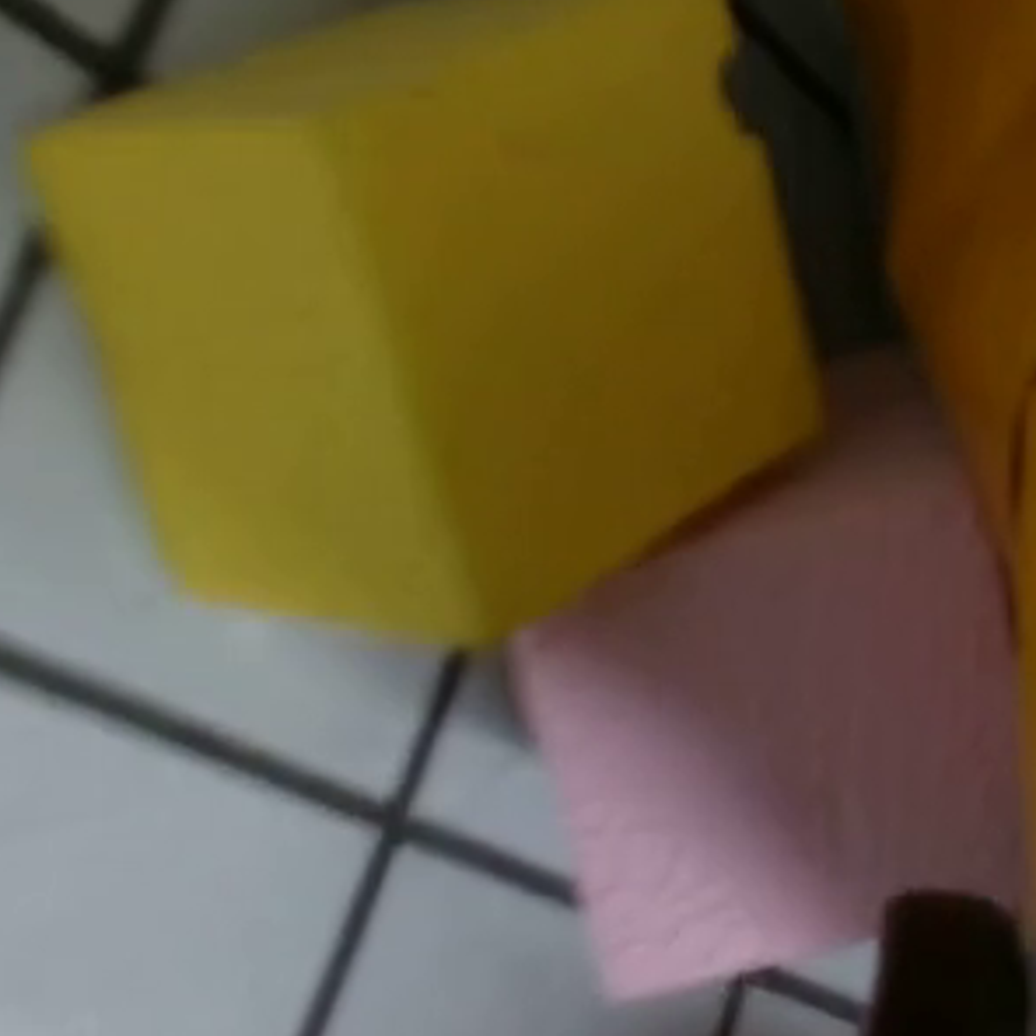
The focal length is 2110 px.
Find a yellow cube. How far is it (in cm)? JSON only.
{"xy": [435, 285], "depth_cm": 13.8}
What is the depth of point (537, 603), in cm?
14.5
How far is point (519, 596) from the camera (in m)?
0.14
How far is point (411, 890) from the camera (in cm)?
18.7
